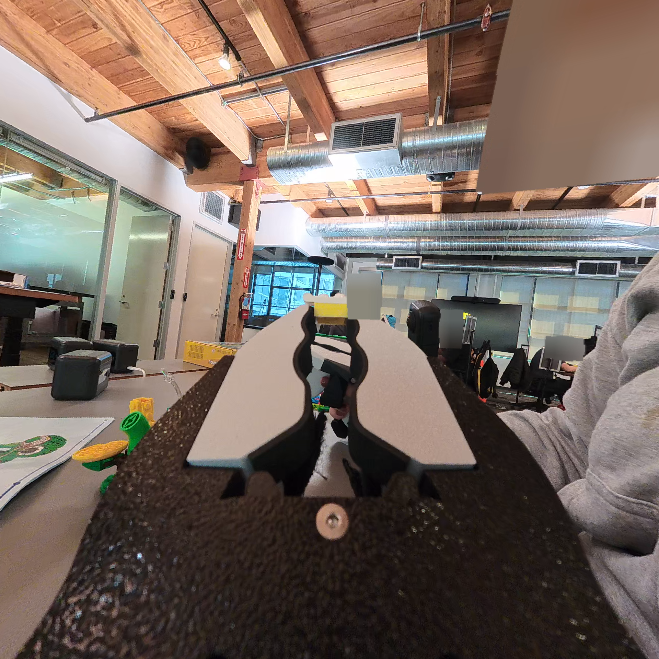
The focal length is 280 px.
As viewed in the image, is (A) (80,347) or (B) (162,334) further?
(B) (162,334)

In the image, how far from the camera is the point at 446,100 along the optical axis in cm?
282.4

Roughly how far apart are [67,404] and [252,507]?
0.453 metres

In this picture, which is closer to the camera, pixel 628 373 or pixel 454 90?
pixel 628 373

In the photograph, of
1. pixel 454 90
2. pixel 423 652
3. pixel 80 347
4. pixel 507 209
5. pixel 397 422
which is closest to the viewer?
pixel 423 652

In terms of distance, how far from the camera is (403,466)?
64 mm

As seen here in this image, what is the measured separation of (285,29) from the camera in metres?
2.248

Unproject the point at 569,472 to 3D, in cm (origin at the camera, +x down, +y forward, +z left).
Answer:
(16.1, 31.0, -26.9)

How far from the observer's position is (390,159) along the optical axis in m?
2.661

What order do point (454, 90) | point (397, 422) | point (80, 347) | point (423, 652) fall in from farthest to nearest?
point (454, 90), point (80, 347), point (397, 422), point (423, 652)

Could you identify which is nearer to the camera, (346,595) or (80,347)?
(346,595)

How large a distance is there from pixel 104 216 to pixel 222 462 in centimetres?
476.0

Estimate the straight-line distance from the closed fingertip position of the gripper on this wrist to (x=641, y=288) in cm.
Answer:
27.5

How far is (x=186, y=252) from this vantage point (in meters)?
4.592

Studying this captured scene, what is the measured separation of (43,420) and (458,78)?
3.782 metres

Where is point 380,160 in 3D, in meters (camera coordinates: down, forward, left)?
(-1.652, 2.703, -0.498)

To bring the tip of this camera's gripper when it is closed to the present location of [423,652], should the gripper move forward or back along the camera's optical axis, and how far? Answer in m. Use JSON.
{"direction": "back", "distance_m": 0.107}

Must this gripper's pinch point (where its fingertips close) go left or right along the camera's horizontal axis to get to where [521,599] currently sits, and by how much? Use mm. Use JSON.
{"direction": "right", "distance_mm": 28}

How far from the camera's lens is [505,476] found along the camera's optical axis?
60 mm

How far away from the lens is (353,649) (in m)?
0.037

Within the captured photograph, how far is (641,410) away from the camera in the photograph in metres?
0.192

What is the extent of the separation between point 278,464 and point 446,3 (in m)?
2.943

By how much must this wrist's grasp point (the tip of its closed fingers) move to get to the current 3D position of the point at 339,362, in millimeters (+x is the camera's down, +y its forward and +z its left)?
(45, 149, -11)

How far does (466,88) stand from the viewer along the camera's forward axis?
2741mm

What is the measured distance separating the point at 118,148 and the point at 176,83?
1.391 metres

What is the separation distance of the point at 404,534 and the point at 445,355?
11.482 ft

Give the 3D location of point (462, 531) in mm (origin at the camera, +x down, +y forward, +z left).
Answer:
(35, 48, -23)
